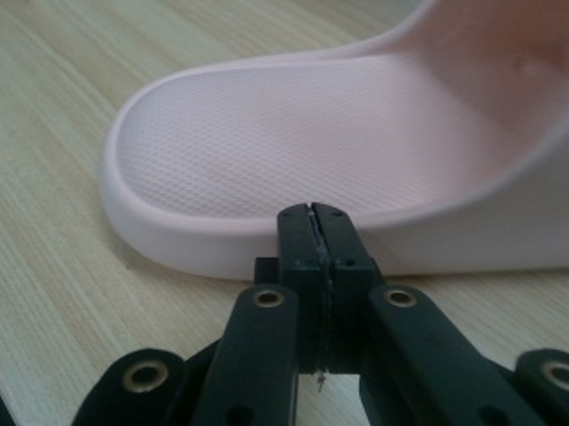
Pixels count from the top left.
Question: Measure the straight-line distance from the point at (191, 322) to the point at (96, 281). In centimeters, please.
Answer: 3.7 centimeters

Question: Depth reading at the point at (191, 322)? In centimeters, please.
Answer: 12.5 centimeters

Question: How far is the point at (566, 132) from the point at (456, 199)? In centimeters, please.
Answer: 2.9 centimeters

